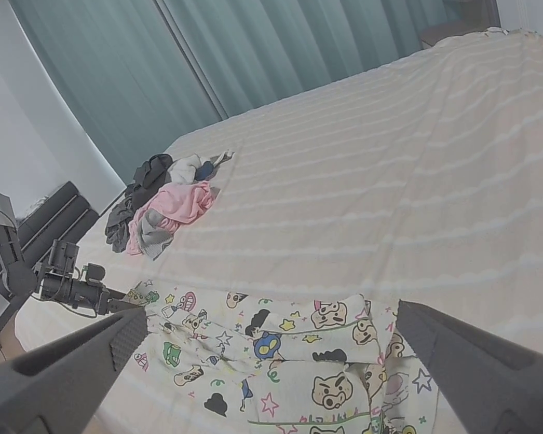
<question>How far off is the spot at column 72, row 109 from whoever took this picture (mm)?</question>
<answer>2172</answer>
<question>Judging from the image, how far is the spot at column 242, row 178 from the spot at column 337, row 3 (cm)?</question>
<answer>115.3</answer>
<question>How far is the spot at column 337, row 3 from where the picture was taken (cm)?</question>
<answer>115.2</answer>
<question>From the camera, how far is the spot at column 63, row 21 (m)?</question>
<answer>1.514</answer>
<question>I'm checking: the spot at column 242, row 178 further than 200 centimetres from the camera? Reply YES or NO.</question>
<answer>NO</answer>
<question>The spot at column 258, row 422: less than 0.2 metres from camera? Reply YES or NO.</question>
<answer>NO</answer>
